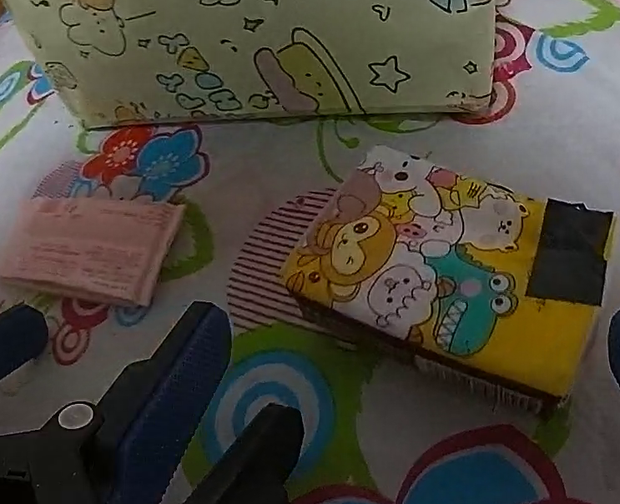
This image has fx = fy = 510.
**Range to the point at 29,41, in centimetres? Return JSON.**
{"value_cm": 18.6}

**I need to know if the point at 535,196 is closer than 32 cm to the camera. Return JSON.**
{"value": true}

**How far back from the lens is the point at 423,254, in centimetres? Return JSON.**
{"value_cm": 12.1}

